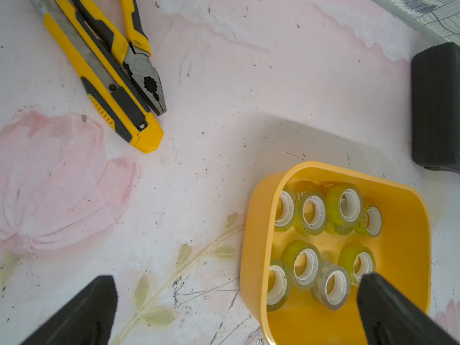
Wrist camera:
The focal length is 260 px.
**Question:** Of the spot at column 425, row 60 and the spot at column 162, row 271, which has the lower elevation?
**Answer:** The spot at column 162, row 271 is lower.

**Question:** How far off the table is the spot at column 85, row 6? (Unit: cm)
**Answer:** It's 1.7 centimeters up.

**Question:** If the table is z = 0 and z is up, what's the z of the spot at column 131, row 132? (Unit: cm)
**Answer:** Its height is 1.7 centimeters.

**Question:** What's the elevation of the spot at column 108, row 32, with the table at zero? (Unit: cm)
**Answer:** It's 1.6 centimeters up.

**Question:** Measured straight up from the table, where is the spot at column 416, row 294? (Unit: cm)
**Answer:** It's 5.1 centimeters up.

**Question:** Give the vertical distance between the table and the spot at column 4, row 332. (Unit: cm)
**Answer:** It's 0.0 centimeters up.

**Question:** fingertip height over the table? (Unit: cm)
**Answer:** I'd estimate 16.5 centimeters.

